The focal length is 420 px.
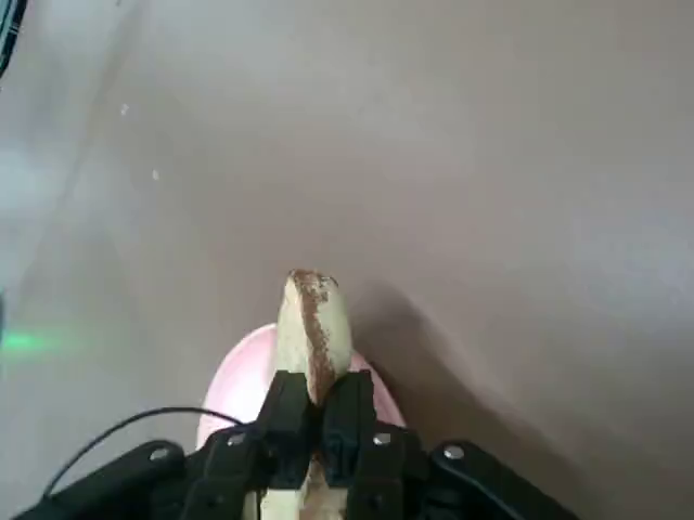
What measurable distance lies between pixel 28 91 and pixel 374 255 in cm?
116.1

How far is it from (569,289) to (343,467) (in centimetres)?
15.4

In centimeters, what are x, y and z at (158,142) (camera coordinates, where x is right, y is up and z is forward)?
(-23.9, 15.3, 52.1)

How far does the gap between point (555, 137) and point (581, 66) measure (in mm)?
39

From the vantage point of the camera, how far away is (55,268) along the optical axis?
0.698 m

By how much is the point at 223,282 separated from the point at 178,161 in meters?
0.182

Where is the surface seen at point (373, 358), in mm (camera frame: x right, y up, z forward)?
(15, -61, 274)

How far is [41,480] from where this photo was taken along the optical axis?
0.601 m

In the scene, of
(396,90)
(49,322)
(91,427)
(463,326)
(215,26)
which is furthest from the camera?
(49,322)

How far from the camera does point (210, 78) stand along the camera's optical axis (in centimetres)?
46.4

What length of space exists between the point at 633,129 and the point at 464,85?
0.101 metres

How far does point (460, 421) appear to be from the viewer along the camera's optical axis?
9.15 inches

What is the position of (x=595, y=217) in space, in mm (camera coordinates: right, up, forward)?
(121, 23, 206)

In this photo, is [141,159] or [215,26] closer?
[215,26]

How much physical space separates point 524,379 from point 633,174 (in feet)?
0.372

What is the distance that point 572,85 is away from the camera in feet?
0.729

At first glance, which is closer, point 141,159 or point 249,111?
point 249,111

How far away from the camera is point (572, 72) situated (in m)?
0.223

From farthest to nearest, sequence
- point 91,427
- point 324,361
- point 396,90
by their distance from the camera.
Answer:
point 91,427
point 396,90
point 324,361

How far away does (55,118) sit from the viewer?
83.0 centimetres

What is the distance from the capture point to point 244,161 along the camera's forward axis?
15.72 inches

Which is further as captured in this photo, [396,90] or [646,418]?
[396,90]

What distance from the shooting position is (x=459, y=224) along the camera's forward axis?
0.251 metres
